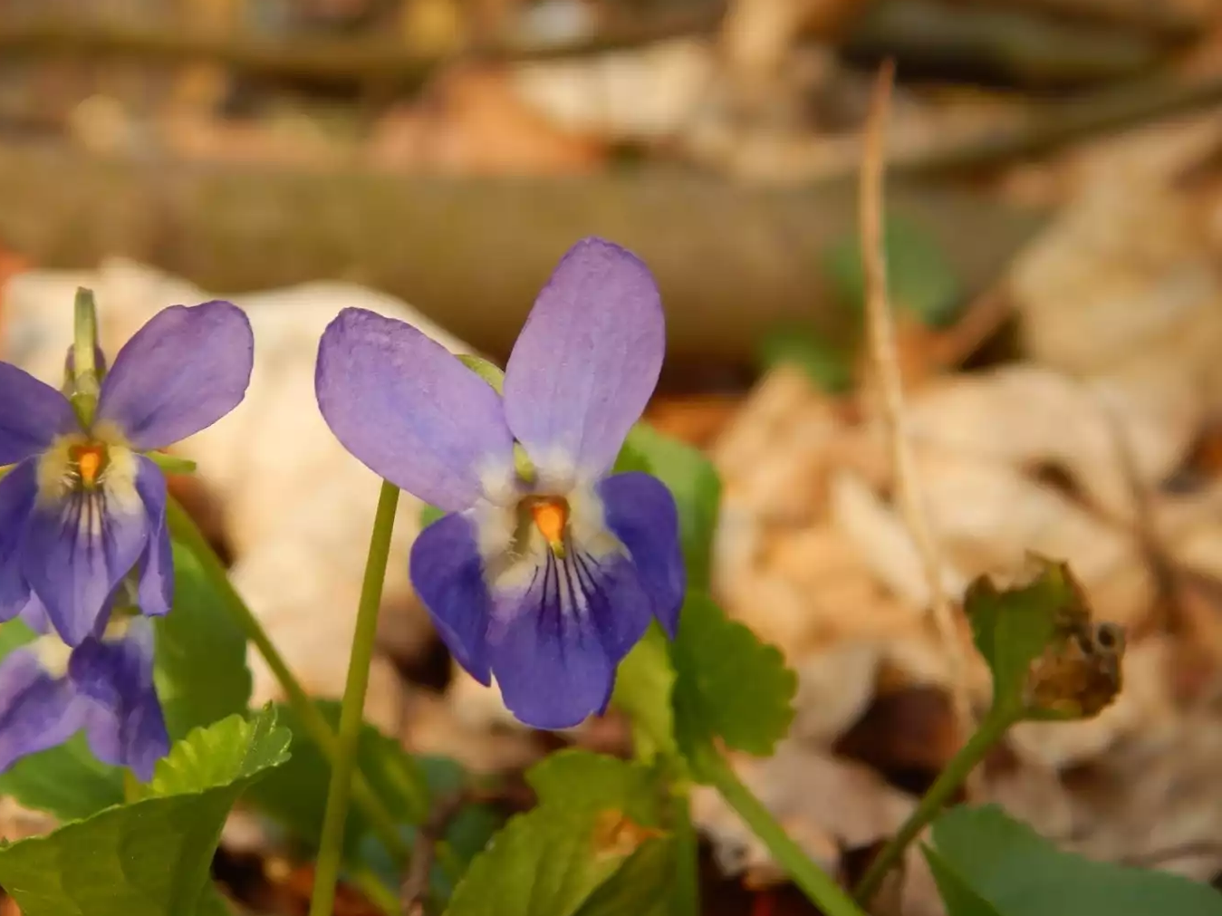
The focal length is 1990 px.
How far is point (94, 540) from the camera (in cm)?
8.8
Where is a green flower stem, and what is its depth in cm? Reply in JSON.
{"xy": [344, 763], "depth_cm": 8.9}
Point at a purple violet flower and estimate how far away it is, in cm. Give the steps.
Location: (525, 479)
Edges: (539, 294), (577, 723)
Span in pixels = √((577 - 539)² + (723 - 294)²) = 431 px
Real span ≈ 1.8 cm
Depth = focal length · real span / span in pixels = 1990 · 1.8 / 431 = 8.3 cm
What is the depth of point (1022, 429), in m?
0.18
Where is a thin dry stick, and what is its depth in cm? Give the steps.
Location: (892, 385)
Edges: (881, 67), (965, 735)
Span in pixels = √((965 - 881)² + (735 - 67)²) = 673 px
Real span ≈ 4.1 cm
Depth = focal length · real span / span in pixels = 1990 · 4.1 / 673 = 12.1 cm
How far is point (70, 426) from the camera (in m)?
0.09
